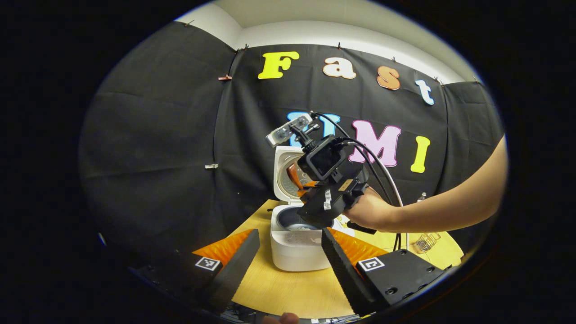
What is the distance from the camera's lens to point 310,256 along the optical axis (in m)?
0.30

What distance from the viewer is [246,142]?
36.65 inches

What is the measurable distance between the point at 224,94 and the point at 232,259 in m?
1.11

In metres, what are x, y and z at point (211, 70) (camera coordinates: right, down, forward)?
(-0.534, -0.742, 0.686)

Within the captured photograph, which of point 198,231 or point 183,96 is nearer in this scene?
point 183,96

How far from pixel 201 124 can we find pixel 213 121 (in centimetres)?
11.0

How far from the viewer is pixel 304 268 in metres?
0.32

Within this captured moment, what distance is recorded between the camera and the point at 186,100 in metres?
0.60

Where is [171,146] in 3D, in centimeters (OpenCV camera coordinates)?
(-62.7, -10.9, 58.0)

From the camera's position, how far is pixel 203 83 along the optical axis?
67.3 centimetres

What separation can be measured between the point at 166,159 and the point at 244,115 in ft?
1.94

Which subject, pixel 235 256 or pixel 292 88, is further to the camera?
pixel 292 88

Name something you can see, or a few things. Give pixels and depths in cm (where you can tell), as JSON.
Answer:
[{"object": "wire holder", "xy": [425, 240]}, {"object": "rice cooker", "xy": [294, 245], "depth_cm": 29.1}]

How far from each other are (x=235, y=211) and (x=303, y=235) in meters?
0.82

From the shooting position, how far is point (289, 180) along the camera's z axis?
0.55 meters

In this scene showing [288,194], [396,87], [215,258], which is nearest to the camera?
[215,258]

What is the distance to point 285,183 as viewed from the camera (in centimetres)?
54.7

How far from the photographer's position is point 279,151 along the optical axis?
1.582 ft
